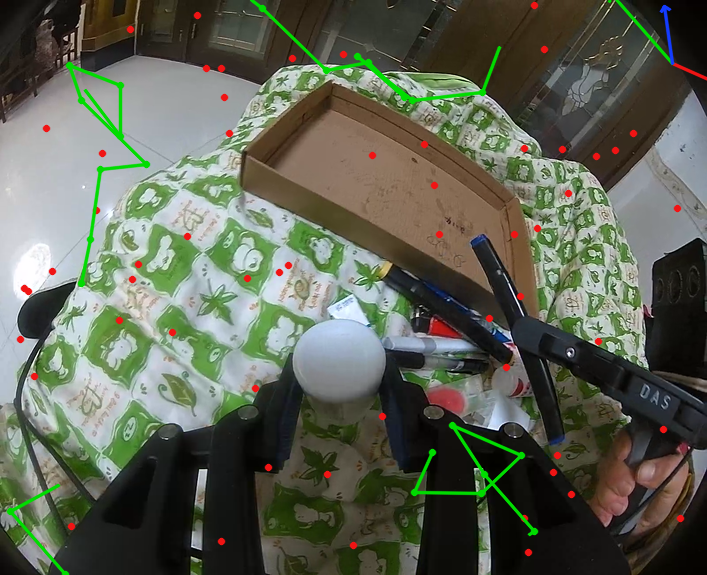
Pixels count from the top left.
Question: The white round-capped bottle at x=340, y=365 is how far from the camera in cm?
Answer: 9.1

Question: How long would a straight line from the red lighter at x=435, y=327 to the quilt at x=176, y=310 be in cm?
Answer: 18.2

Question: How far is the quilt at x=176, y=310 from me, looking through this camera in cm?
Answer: 12.9

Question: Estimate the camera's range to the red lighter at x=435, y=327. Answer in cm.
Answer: 20.5

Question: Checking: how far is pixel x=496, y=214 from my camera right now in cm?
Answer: 32.9

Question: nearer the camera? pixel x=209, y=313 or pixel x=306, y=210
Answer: pixel x=209, y=313

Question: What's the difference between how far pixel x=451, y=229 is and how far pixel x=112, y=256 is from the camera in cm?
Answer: 12.9

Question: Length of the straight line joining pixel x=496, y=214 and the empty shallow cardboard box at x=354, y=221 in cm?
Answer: 26.3

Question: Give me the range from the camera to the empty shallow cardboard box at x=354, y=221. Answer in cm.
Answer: 18.4

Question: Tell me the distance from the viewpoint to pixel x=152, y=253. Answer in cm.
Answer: 14.0

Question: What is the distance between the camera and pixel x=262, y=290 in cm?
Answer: 16.1

